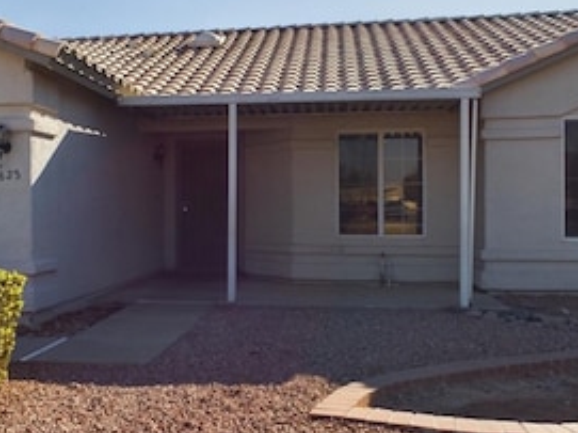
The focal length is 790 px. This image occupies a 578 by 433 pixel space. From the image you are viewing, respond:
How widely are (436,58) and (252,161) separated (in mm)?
3681

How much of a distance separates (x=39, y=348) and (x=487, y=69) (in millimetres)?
7780

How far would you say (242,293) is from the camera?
12485 millimetres

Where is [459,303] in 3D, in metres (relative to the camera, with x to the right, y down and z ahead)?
(2.33, 1.20, 11.32)

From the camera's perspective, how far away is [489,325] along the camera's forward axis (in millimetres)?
9875

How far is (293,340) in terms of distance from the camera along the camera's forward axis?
8800mm

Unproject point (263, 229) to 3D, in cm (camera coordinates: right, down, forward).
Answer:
(-50, 23, 1442)

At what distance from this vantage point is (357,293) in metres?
12.5

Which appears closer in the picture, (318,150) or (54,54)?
(54,54)

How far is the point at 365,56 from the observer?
14.4 metres

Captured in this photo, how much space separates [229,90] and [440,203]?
430 cm

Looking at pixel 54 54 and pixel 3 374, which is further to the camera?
pixel 54 54

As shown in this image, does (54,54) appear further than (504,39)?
No

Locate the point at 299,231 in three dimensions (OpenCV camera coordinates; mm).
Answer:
(153, 250, 13760)

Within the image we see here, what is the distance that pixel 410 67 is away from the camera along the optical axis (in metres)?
13.2

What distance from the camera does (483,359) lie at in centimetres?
799

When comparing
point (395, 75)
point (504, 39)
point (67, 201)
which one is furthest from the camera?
point (504, 39)

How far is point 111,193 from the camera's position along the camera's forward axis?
40.1 ft

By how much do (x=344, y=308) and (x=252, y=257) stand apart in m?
3.92

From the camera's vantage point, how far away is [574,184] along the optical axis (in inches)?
488

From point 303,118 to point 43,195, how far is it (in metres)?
5.35

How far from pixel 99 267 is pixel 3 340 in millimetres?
5506

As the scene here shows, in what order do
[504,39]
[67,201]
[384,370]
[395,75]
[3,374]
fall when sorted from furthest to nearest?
1. [504,39]
2. [395,75]
3. [67,201]
4. [384,370]
5. [3,374]
